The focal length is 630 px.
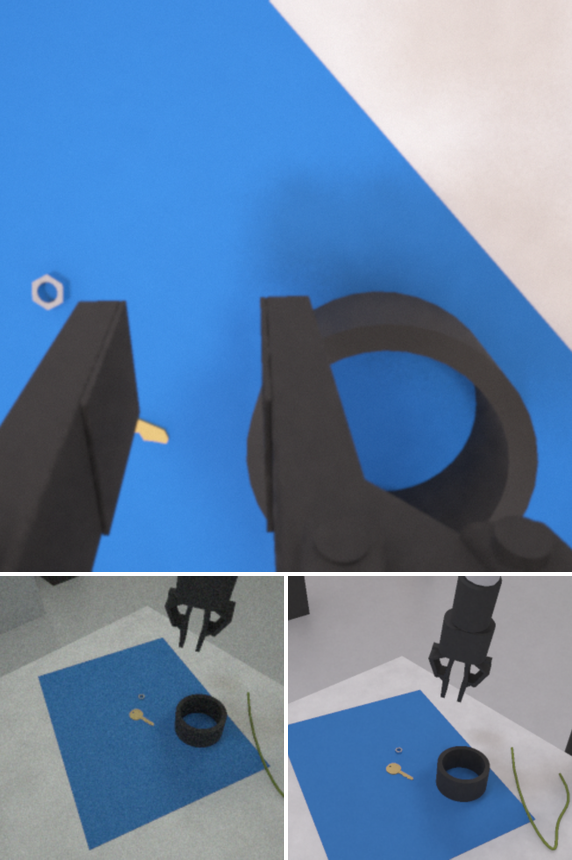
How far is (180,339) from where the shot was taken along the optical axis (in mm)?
255

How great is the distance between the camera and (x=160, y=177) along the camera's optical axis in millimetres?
242

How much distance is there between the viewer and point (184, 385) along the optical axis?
25.9 centimetres

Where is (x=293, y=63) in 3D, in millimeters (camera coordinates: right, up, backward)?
(2, 81, -230)

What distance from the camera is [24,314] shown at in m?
0.258

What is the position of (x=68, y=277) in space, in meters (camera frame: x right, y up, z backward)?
(-0.090, 0.004, -0.253)

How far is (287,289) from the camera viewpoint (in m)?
0.247

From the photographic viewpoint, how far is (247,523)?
27.0 centimetres

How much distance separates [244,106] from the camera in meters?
0.234

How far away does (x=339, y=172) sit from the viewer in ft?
0.776

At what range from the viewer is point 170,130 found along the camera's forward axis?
238mm

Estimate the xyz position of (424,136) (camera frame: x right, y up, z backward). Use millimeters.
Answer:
(51, 55, -234)
